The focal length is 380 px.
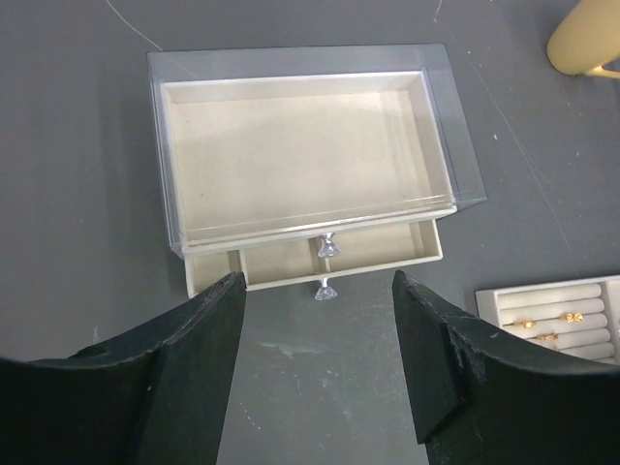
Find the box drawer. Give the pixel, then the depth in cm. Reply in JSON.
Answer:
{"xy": [325, 288], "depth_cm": 33.4}

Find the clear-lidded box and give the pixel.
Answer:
[299,144]

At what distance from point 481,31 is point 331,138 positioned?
27.5 centimetres

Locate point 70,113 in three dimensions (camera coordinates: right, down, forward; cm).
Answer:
(-21.8, -10.6, 33.4)

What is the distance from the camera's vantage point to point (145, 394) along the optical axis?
0.067 metres

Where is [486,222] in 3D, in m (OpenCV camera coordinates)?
(0.186, -0.012, 0.407)

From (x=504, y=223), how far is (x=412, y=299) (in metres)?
0.343

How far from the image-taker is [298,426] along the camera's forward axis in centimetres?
32.8

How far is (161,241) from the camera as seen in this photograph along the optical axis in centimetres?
33.1

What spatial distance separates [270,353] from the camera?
0.334 meters

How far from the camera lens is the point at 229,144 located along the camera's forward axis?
0.315 m

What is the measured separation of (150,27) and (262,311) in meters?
0.294

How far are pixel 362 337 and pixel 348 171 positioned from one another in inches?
6.06

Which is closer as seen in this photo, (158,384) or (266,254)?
(158,384)

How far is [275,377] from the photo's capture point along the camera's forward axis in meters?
0.331

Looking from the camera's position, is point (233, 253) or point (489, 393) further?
point (233, 253)

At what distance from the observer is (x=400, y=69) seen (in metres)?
0.324

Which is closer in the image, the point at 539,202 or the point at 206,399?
the point at 206,399

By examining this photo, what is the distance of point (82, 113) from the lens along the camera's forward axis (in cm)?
33.6
